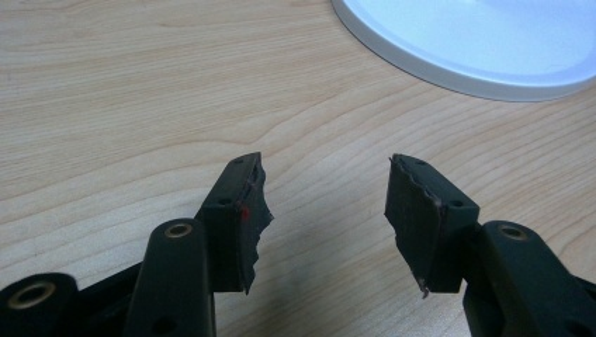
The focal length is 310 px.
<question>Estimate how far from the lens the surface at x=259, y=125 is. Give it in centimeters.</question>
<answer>15.8 centimeters</answer>
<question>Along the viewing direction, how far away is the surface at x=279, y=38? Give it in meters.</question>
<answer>0.197 meters</answer>
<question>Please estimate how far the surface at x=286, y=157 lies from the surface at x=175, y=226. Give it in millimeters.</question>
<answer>83 millimeters</answer>
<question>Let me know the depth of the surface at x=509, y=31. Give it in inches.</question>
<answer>8.0 inches</answer>
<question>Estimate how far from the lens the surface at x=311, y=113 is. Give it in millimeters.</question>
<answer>165 millimeters</answer>
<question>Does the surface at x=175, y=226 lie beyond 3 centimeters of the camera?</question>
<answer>Yes</answer>
